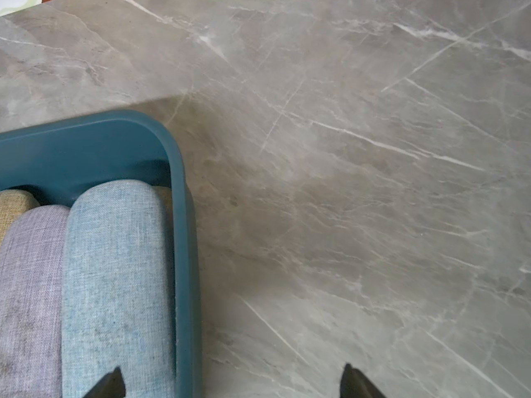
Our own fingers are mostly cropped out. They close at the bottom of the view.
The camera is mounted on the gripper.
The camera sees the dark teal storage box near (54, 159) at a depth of 0.214 m.
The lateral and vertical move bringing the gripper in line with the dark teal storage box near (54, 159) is 0.133 m to the left and 0.038 m up.
